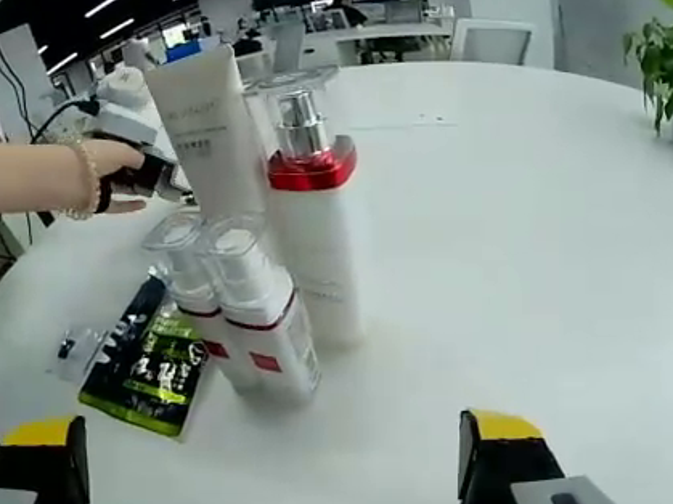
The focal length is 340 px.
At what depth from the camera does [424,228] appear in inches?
12.06

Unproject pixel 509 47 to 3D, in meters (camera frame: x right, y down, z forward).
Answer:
(0.698, -0.765, 0.998)

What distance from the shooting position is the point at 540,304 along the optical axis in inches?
8.74

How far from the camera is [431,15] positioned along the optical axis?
381.3cm

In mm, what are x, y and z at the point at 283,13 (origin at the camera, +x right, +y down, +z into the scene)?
(-634, -3794, 4391)

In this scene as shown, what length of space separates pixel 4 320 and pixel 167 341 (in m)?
0.327

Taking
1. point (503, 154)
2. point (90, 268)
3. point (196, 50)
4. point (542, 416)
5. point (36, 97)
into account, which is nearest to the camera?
point (542, 416)

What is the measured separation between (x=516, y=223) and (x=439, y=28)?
2.652 metres

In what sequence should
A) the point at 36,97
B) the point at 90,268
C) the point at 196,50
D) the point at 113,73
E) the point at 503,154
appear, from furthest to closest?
the point at 36,97 > the point at 196,50 > the point at 503,154 > the point at 90,268 > the point at 113,73

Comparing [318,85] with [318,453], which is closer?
[318,85]

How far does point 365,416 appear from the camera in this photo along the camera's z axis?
0.183m

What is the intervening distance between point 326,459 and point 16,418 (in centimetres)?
29.2

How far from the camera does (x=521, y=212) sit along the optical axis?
305 mm

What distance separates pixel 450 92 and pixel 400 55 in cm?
290.5

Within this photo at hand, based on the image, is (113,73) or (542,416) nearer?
(542,416)

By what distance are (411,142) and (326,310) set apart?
339mm

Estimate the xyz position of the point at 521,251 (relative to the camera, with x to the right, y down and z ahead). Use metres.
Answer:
(0.162, -0.003, 0.266)

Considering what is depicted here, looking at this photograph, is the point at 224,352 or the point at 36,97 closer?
the point at 224,352

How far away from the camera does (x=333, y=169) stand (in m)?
0.142

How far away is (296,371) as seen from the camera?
0.166 m

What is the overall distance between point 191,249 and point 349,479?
0.144 meters

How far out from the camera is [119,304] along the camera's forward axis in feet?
0.942

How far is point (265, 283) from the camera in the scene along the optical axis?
5.35 inches
